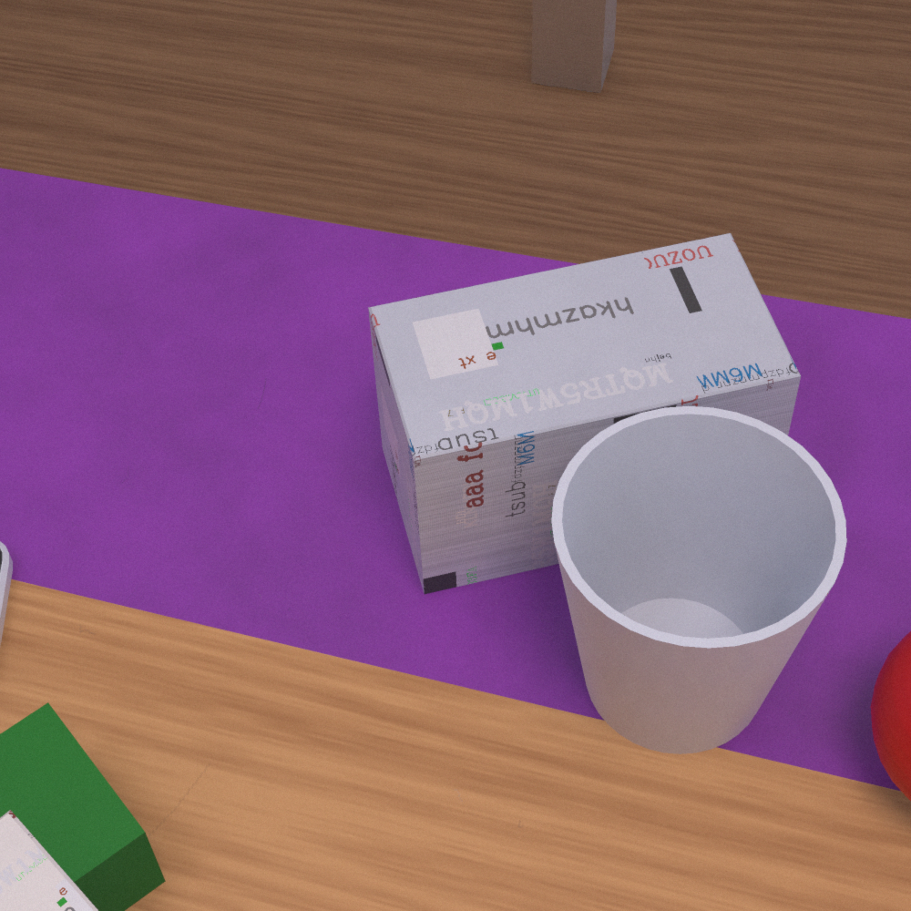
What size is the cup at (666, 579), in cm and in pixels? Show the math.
Physical size ≈ 10.6 cm
Opposite edges: (593, 703), (762, 421)
Size in pixels = √((762 - 593)² + (703 - 421)²) = 329 px
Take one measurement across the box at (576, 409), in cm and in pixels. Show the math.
Physical size ≈ 14.3 cm
Opposite edges: (384, 453), (792, 360)
Size in pixels = √((792 - 384)² + (453 - 360)²) = 418 px
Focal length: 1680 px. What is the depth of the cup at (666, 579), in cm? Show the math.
Distance from the camera = focal length × physical size / size in pixels = 1680 × 10.6 / 329 = 54.1 cm
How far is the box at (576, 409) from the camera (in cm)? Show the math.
Distance from the camera = focal length × physical size / size in pixels = 1680 × 14.3 / 418 = 57.5 cm
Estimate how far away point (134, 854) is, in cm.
48.5
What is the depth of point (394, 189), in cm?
177.4
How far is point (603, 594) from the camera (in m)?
0.541
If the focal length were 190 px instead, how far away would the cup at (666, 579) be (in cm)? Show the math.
Distance from the camera = focal length × physical size / size in pixels = 190 × 10.6 / 329 = 6.1 cm
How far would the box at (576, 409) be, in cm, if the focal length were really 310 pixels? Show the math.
Distance from the camera = focal length × physical size / size in pixels = 310 × 14.3 / 418 = 10.6 cm
